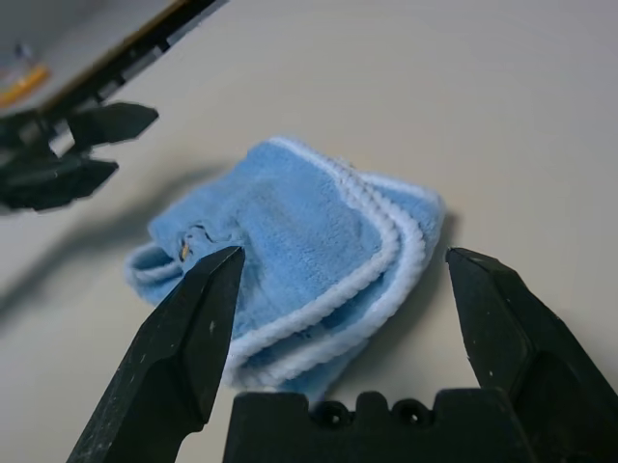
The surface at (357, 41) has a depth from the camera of 37.6 cm.
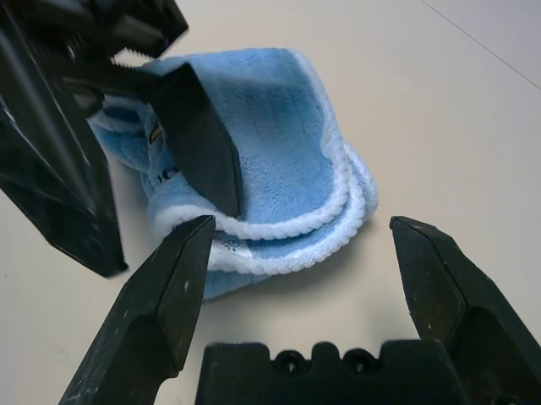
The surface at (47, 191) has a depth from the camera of 8.0 cm.
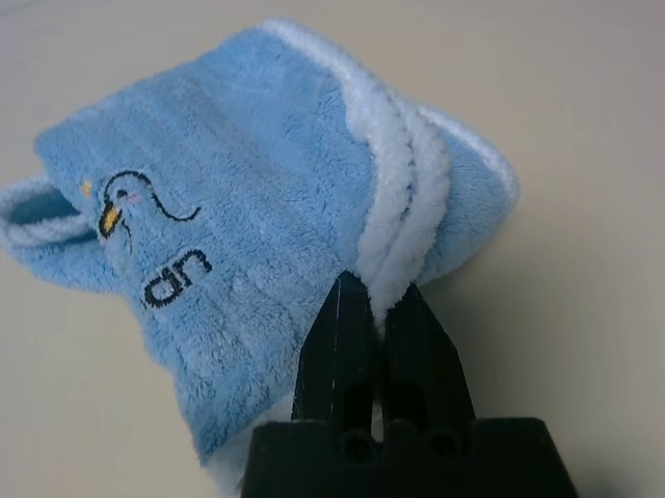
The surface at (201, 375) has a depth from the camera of 10.7 cm.
